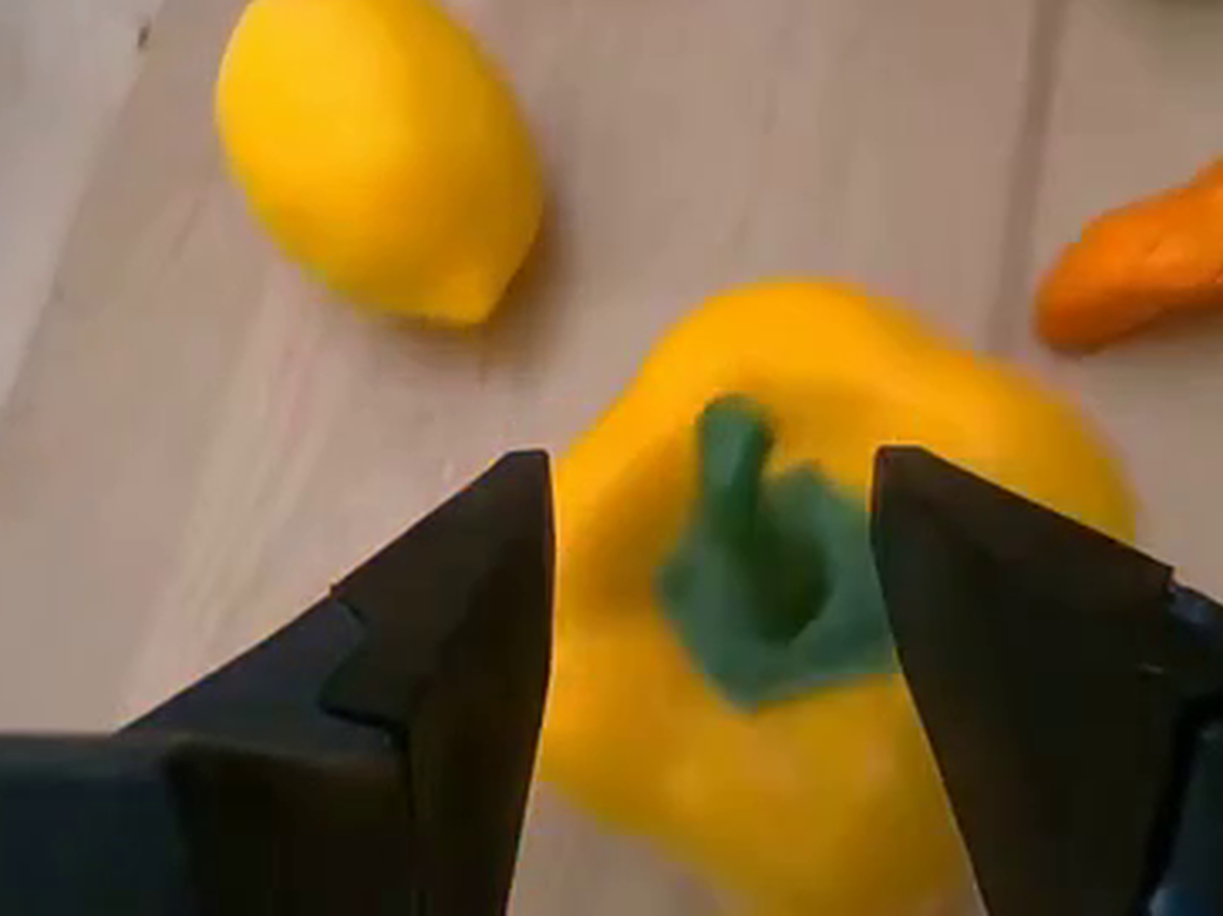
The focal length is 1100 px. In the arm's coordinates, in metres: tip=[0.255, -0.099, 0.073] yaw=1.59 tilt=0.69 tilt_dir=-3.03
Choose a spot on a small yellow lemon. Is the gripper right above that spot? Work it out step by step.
Small yellow lemon: at (379, 146)
Going straight down, the gripper lands at: (705, 528)
Error right in the image ≈ -0.049 m
Error up in the image ≈ 0.065 m
Image right, in the arm's axes = (cos(yaw), sin(yaw)) = (cos(1.59), sin(1.59)) = (-0.019, 1.000)
Image up, in the arm's axes = (-sin(yaw), cos(yaw)) = (-1.000, -0.019)
Move = error right × image right + error up × image up = -0.049 × (-0.019, 1.000) + 0.065 × (-1.000, -0.019) = (-0.064, -0.050) m
New position = tip + move = (0.255, -0.099) + (-0.064, -0.050) = (0.191, -0.149) m
Length of the move = √((-0.064)² + (-0.050)²) = 0.081 m
Lined up (within 0.02 m)? 0.081 ≥ 0.02, so no
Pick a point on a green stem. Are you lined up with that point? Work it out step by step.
Green stem: at (817, 560)
Going straight down, the gripper lands at: (705, 528)
Error right in the image ≈ 0.012 m
Error up in the image ≈ -0.003 m
Image right, in the arm's axes = (cos(yaw), sin(yaw)) = (cos(1.59), sin(1.59)) = (-0.019, 1.000)
Image up, in the arm's axes = (-sin(yaw), cos(yaw)) = (-1.000, -0.019)
Move = error right × image right + error up × image up = 0.012 × (-0.019, 1.000) + (-0.003) × (-1.000, -0.019) = (0.003, 0.012) m
New position = tip + move = (0.255, -0.099) + (0.003, 0.012) = (0.258, -0.087) m
Length of the move = √(0.003² + 0.012²) = 0.012 m
Lined up (within 0.02 m)? 0.012 < 0.02, so yes
